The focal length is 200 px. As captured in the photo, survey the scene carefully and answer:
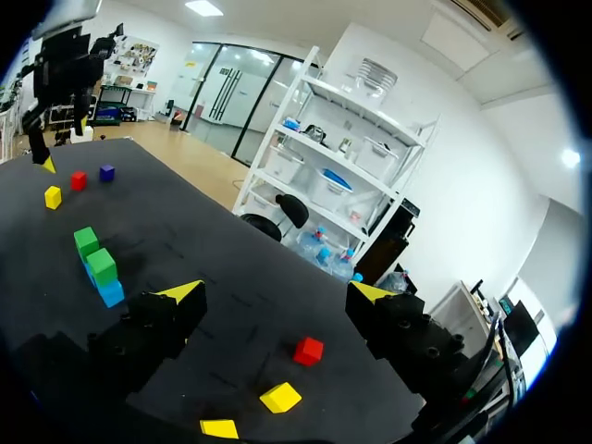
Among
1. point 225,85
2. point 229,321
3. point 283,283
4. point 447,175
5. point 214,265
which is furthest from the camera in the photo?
point 225,85

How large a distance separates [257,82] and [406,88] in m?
2.487

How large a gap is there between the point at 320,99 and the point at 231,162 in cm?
208.4

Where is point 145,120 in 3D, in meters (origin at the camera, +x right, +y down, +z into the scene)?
(-2.933, -2.025, 3.057)

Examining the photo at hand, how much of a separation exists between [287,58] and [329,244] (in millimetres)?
3074

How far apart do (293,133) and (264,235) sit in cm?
112.4

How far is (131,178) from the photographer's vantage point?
0.379 meters

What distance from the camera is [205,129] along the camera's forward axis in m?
3.446

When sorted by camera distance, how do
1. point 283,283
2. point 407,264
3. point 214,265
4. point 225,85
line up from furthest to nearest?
point 225,85 → point 407,264 → point 283,283 → point 214,265

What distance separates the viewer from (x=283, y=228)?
1.393 m

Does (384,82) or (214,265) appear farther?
(384,82)

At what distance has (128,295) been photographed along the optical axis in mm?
181

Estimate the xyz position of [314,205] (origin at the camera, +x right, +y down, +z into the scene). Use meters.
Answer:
(0.237, -0.072, 1.480)

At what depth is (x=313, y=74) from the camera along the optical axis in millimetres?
2428

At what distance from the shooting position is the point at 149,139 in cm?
246.1

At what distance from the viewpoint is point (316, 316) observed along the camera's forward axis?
32.0 cm

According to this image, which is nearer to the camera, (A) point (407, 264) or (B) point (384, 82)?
(B) point (384, 82)

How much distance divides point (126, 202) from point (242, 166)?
3.240 metres

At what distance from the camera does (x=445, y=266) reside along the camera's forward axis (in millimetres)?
1664

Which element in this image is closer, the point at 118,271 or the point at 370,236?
the point at 118,271

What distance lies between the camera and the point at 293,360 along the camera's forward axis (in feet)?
0.733

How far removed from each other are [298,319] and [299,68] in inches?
135.62

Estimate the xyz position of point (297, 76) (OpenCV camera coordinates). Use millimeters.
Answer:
(110, -1059, 1214)
